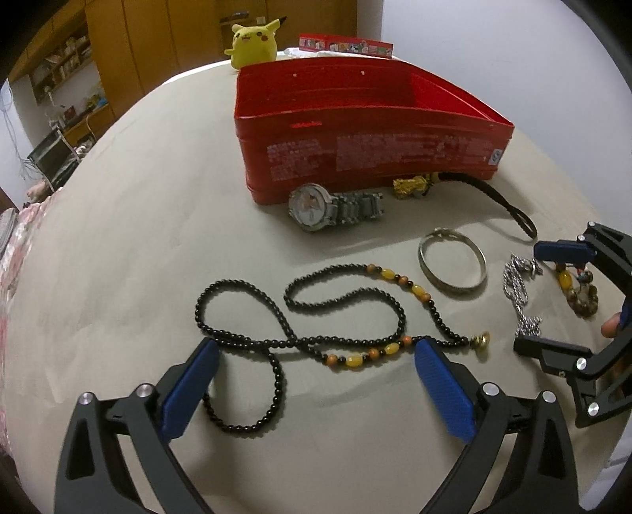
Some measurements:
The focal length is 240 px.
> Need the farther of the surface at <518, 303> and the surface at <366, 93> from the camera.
The surface at <366, 93>.
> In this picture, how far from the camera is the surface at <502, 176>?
19.7 cm.
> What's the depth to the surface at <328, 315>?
12.0 cm.
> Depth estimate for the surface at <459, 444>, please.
7.9 cm.
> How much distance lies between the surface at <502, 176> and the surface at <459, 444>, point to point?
26.3 cm.
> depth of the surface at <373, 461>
8.0 cm.
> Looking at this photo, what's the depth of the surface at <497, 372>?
9.7 cm.
